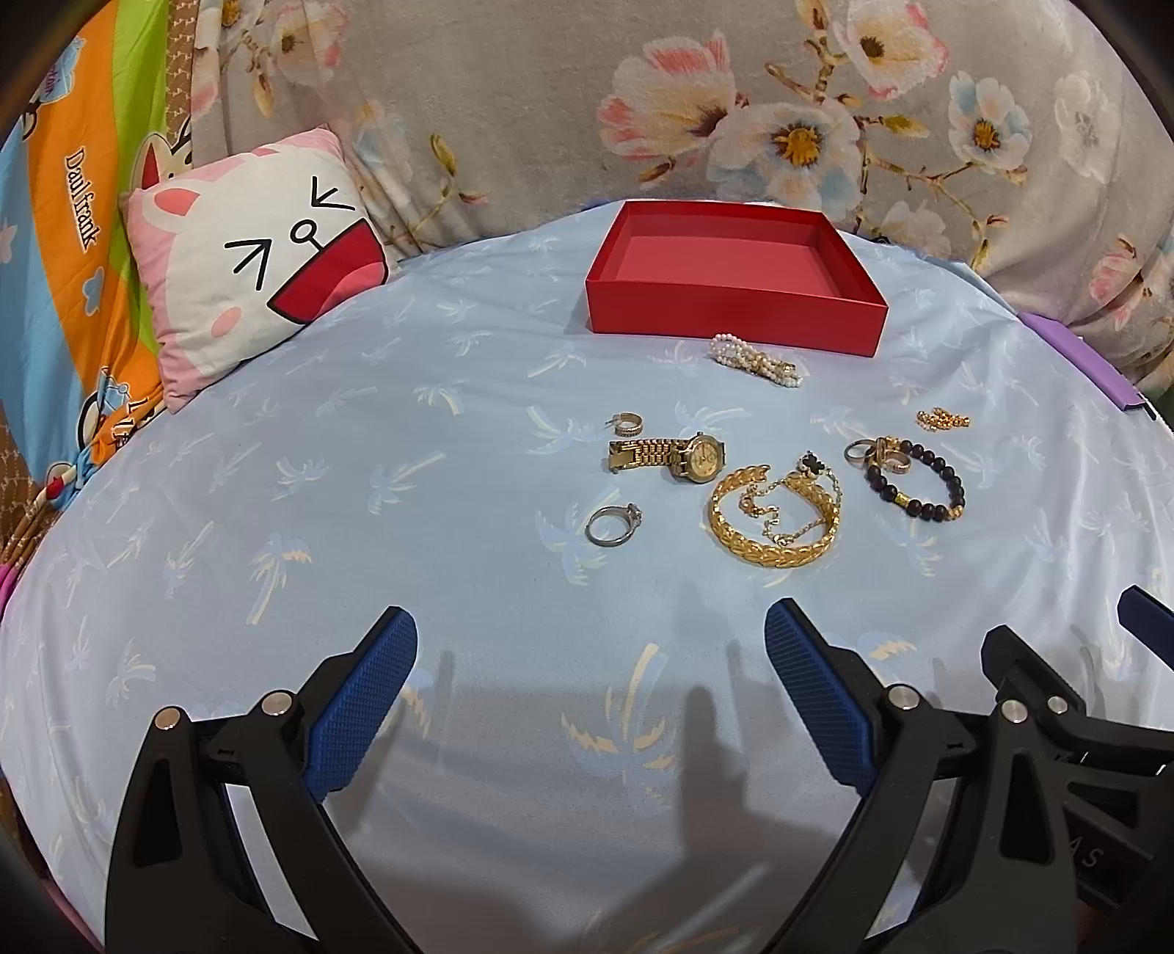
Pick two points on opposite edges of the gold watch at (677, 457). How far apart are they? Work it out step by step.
Actual span ≈ 5.6 cm
Edge pixels: (609, 457), (724, 457)
Apparent span = 724 - 609 = 115 px
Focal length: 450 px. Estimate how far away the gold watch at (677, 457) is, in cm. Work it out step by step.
Distance from the camera = focal length × actual span / apparent span = 450 × 5.6 / 115 = 21.9 cm
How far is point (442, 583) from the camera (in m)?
0.176
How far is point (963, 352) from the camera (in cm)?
31.2
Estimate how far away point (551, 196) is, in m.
0.540
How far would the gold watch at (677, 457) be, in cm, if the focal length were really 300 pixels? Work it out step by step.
Distance from the camera = focal length × actual span / apparent span = 300 × 5.6 / 115 = 14.6 cm
